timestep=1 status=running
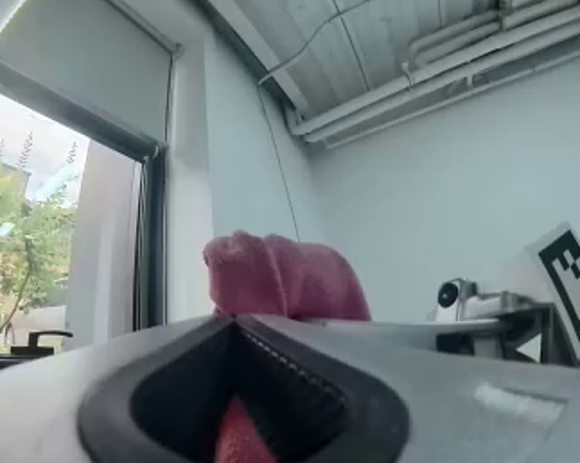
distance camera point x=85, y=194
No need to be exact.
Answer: 1.3 m
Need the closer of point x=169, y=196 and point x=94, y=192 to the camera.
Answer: Point x=169, y=196
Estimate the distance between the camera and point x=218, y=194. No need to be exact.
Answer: 0.9 m
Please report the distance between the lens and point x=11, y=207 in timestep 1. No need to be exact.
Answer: 1.7 m
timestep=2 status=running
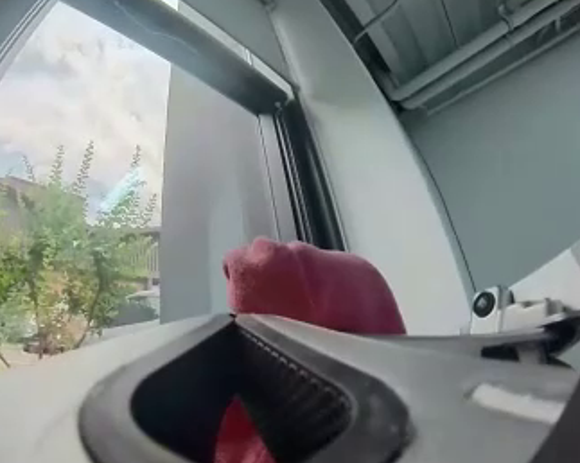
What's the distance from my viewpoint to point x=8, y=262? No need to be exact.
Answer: 1.4 m
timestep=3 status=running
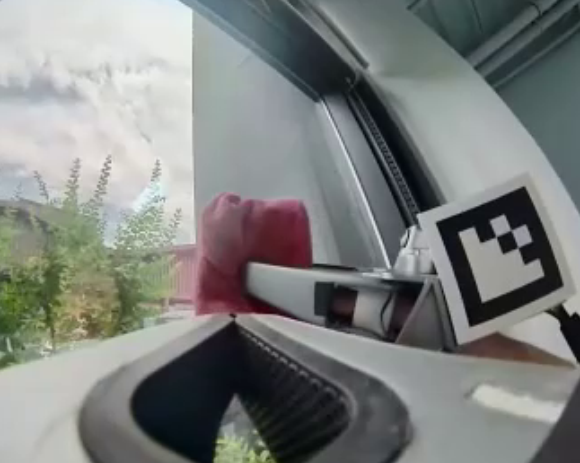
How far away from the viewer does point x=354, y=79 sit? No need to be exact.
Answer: 0.7 m
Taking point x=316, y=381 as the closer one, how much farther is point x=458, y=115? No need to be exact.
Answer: 0.5 m
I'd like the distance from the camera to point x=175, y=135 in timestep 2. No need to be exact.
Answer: 1.3 m
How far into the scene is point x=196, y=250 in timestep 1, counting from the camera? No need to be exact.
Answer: 0.9 m
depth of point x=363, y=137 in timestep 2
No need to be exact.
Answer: 0.7 m
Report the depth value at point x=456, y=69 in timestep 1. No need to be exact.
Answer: 1.7 m
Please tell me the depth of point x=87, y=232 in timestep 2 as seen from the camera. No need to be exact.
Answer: 1.9 m
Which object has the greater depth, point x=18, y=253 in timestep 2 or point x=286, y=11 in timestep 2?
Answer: Point x=18, y=253 in timestep 2
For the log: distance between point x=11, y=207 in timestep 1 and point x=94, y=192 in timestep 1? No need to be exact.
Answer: 1.5 m
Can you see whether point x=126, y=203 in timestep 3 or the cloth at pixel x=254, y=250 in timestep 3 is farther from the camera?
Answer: Point x=126, y=203 in timestep 3
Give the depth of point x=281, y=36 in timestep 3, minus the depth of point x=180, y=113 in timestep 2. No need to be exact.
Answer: -0.9 m
